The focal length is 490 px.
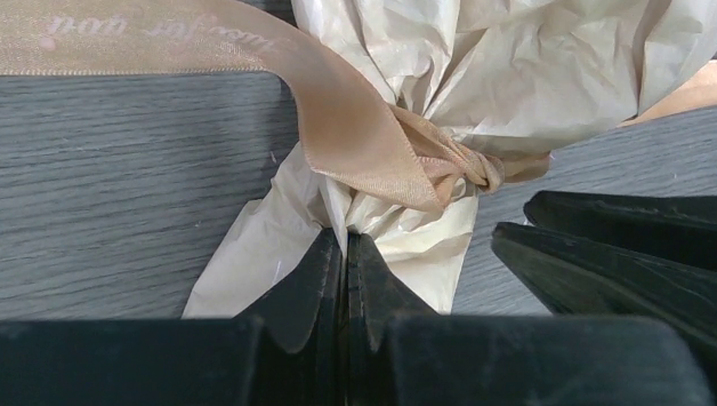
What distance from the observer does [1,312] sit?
0.14 metres

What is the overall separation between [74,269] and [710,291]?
6.44 inches

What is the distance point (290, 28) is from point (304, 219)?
0.05 metres

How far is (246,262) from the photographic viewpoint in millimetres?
150

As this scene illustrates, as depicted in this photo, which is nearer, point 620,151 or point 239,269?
point 239,269

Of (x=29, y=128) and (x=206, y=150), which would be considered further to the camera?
(x=206, y=150)

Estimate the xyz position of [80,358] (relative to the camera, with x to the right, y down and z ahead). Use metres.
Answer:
(-0.019, 0.010, 0.033)

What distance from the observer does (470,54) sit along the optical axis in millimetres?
135

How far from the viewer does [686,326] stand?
0.340 feet

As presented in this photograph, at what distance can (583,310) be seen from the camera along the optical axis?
134mm

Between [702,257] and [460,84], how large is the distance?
3.06 inches

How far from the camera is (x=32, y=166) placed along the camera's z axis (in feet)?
0.43

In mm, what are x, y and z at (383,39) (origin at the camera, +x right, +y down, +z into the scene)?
(6, -44, 130)

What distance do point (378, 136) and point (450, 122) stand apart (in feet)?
0.08

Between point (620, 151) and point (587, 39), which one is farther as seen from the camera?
point (620, 151)

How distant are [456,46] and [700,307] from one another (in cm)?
8.5

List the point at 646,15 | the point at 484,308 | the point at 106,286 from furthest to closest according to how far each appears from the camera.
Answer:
the point at 484,308
the point at 106,286
the point at 646,15

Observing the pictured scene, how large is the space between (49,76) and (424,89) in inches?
4.00

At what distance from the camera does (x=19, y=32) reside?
0.12m

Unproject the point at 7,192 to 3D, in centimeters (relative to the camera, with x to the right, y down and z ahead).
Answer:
(-9.6, -0.3, 13.1)

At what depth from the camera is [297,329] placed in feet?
0.25

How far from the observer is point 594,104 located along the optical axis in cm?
13.4

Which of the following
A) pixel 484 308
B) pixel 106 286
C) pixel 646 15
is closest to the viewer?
pixel 646 15
